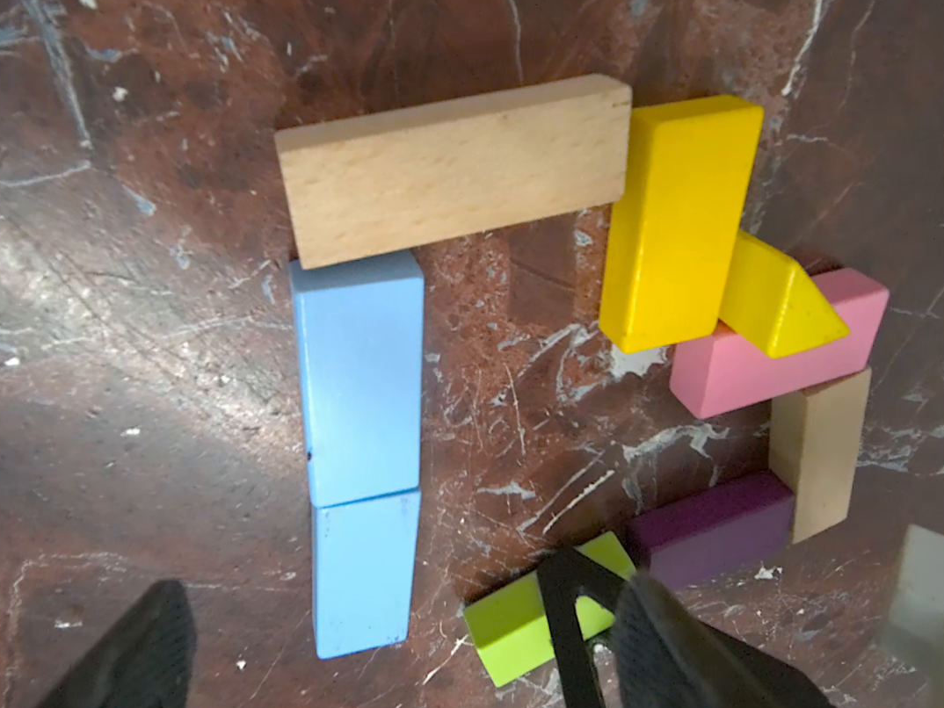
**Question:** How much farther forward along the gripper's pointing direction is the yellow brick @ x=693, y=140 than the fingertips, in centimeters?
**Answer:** To be level with the yellow brick @ x=693, y=140, the gripper must still advance 7 cm.

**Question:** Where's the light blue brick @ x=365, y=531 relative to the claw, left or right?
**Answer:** To reach the light blue brick @ x=365, y=531, the hand has to go left.

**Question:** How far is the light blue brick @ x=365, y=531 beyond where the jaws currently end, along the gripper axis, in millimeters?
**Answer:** Looking down the gripper's axis, the fingertips are behind the light blue brick @ x=365, y=531 by 53 mm.

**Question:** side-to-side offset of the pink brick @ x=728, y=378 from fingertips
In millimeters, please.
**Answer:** The TCP must translate sideways to align with the pink brick @ x=728, y=378, by 95 mm right.

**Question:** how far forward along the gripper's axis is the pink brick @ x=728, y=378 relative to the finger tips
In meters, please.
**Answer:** In the pointing direction, the distance still to close between the jaws and the pink brick @ x=728, y=378 is 0.08 m.

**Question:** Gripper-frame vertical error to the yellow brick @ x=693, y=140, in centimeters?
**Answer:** The up/down move of the end effector in its own frame that lines it up with the yellow brick @ x=693, y=140 is 5 cm up.

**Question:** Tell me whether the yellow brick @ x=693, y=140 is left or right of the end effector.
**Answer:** With respect to the fingers, the yellow brick @ x=693, y=140 is located on the right.

